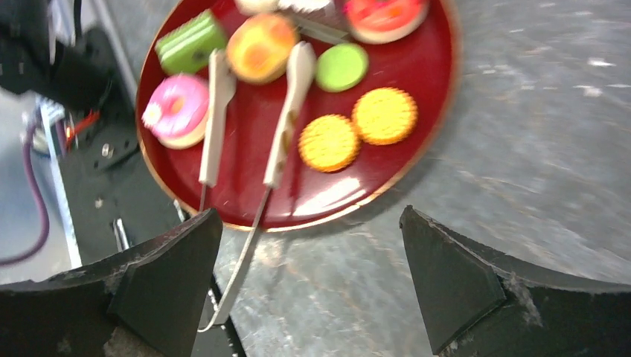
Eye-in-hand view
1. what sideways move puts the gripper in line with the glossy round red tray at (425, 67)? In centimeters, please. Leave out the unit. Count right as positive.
9.6
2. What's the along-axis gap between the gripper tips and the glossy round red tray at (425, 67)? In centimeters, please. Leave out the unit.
16.4
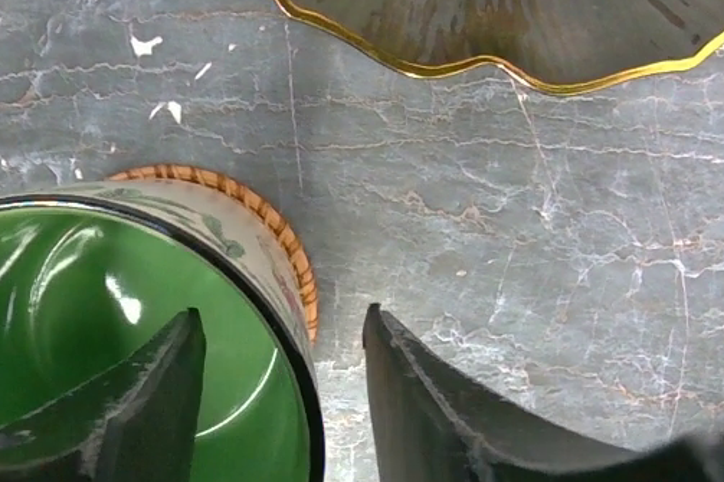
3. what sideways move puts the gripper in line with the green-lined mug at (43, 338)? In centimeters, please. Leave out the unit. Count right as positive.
-7.2
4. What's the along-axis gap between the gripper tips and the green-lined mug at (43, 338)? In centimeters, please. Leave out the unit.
1.6
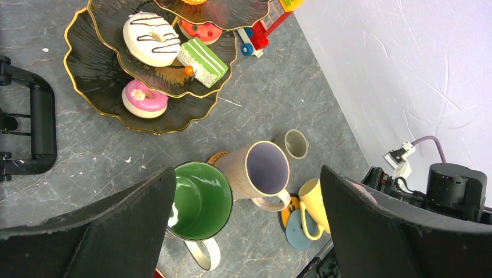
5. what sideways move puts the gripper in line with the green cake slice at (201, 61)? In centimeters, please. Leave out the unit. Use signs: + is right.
-6.3
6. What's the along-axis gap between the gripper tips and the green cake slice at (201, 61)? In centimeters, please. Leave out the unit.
21.8
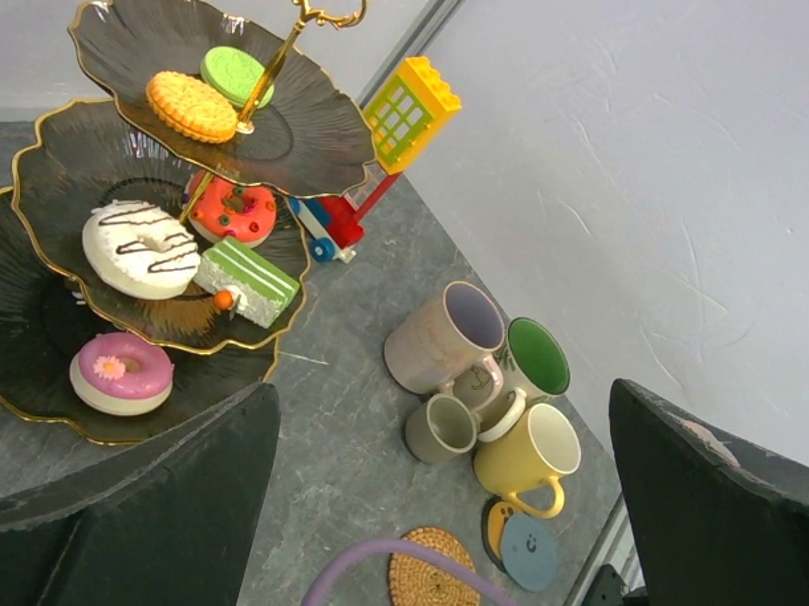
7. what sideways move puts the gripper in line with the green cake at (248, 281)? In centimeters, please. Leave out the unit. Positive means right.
-13.7
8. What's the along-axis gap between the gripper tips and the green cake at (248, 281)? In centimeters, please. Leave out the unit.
19.6
